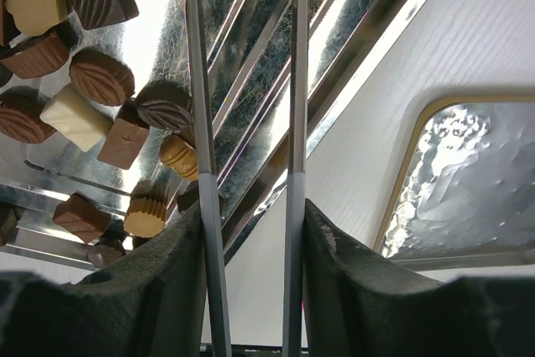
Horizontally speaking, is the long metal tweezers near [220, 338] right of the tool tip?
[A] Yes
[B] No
B
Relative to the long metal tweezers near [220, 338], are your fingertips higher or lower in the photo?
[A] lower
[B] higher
B
